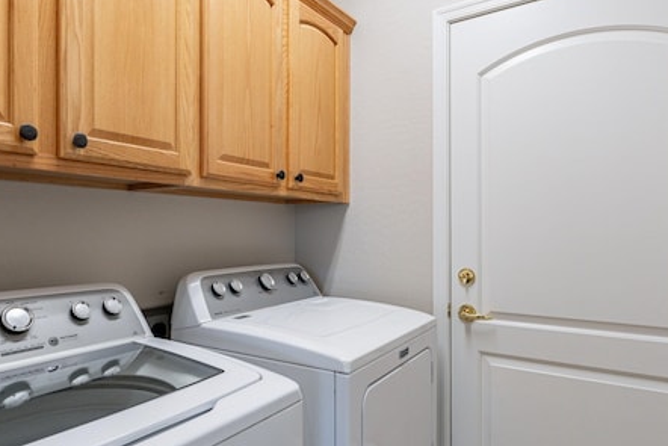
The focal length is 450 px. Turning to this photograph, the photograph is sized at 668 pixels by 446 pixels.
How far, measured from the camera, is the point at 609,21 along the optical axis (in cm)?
166

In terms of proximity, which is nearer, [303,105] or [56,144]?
[56,144]

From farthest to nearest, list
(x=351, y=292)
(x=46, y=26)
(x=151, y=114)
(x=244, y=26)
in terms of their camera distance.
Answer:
(x=351, y=292)
(x=244, y=26)
(x=151, y=114)
(x=46, y=26)

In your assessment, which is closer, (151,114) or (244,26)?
(151,114)

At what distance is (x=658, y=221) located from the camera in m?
1.58

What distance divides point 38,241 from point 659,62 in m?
2.03

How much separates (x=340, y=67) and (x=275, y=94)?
542 millimetres

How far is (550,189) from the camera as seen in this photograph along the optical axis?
1735 mm

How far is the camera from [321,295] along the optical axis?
213cm

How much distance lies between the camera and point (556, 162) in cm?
173

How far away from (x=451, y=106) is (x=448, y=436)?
1.36 metres

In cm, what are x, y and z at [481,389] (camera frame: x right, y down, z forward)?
(58, 67, 185)

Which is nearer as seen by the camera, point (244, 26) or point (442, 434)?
point (244, 26)

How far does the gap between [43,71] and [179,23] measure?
44cm

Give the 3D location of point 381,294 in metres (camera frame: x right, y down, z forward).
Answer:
(0.21, 0.32, 2.07)

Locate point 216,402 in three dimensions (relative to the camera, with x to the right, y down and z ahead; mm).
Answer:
(-234, 359, 872)

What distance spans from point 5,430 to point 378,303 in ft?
4.84

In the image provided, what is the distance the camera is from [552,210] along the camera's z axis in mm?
1729

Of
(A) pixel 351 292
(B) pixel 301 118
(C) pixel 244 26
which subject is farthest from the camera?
(A) pixel 351 292

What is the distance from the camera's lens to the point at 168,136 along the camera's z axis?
124 cm

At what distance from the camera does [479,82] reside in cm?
187

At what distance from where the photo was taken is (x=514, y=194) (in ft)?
5.90

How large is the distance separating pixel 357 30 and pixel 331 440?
5.80 feet
